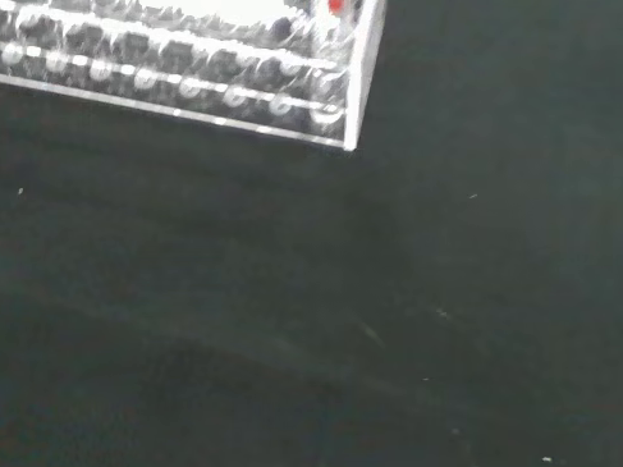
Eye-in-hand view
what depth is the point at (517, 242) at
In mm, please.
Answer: 372 mm
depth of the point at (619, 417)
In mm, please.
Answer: 341 mm
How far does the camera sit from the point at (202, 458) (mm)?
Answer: 334 mm
